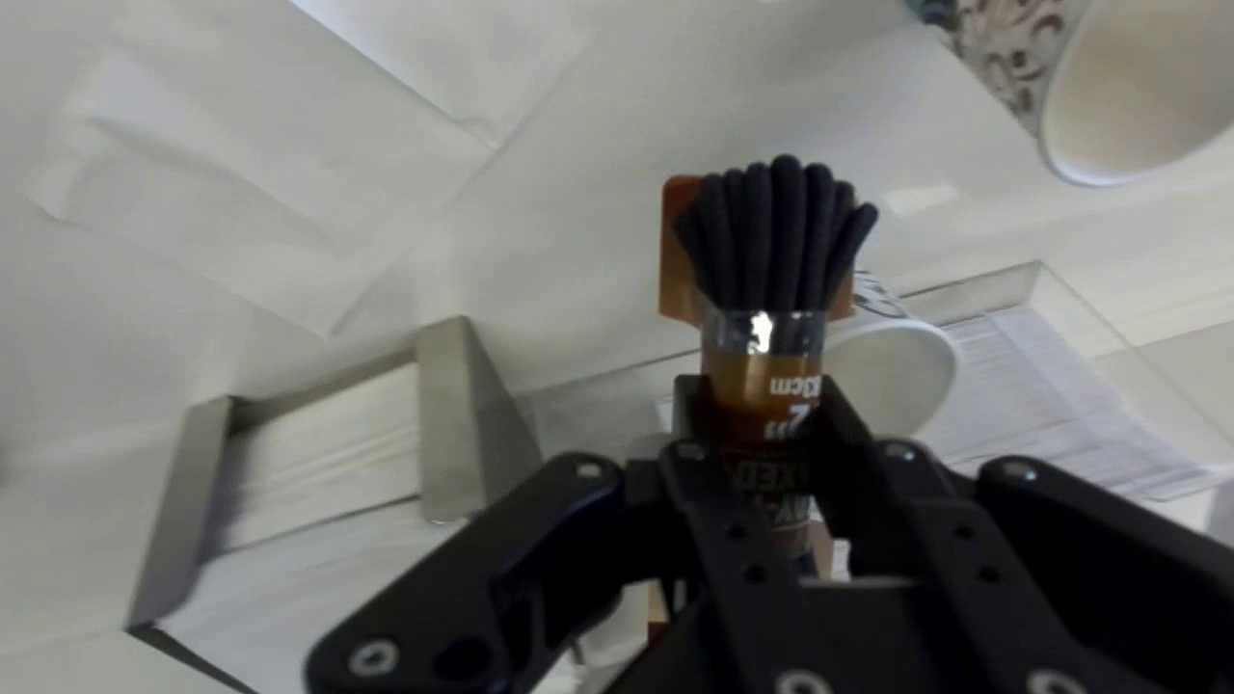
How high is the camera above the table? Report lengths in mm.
The camera is at 265 mm.

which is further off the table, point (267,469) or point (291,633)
Point (291,633) is higher.

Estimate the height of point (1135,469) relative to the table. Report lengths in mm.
Its height is 131 mm.

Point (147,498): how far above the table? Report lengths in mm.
Its height is 0 mm.

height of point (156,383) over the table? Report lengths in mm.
It's 0 mm up.

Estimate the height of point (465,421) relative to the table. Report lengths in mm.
Its height is 72 mm.

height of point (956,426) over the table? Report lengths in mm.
Its height is 79 mm.

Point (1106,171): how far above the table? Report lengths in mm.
It's 119 mm up.

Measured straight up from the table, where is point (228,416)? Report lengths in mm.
Its height is 15 mm.

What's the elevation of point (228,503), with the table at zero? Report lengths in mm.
Its height is 71 mm.

